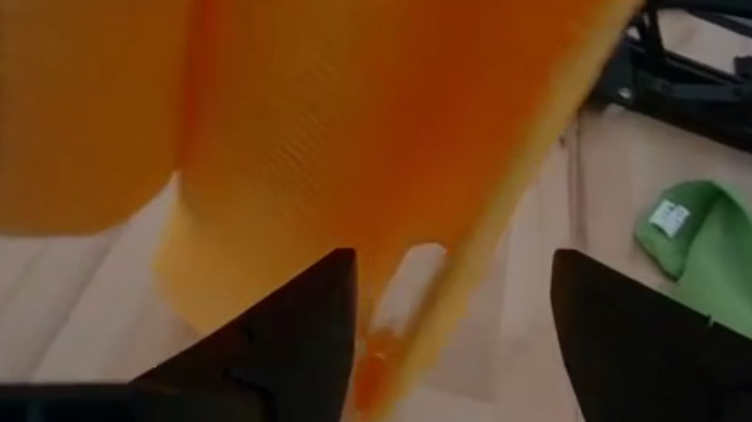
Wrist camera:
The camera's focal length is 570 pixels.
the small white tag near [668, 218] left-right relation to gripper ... Right
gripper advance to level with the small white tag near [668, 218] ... 0.262 m
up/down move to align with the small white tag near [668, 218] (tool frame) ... Down: 0.101 m
